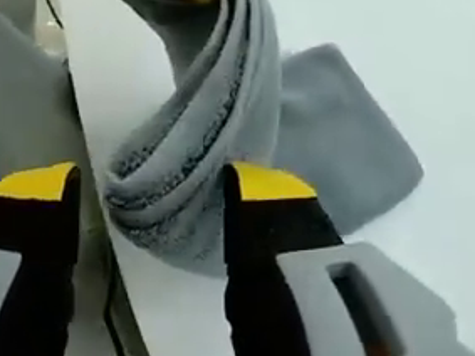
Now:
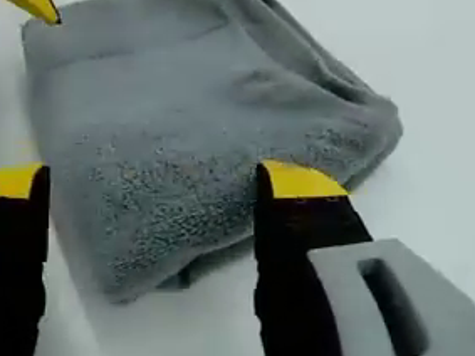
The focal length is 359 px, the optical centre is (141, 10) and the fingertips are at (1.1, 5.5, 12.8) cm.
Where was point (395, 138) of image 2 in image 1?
[415, 180]
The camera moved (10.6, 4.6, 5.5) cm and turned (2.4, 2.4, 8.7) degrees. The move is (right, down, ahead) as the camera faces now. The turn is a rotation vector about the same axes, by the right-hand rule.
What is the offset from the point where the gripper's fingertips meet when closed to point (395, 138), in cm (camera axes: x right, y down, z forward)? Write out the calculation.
In image 1: (415, 180)
Lens distortion: too large to triangulate
Estimated depth: about 14.5 cm
Right of the camera: about 13.4 cm
Down from the camera: about 6.8 cm
Offset = (right, down, depth) - fingertips = (13.4, 6.8, 14.5) - (1.1, 5.5, 12.8) = (12.3, 1.3, 1.7) cm
Between the fingers? no
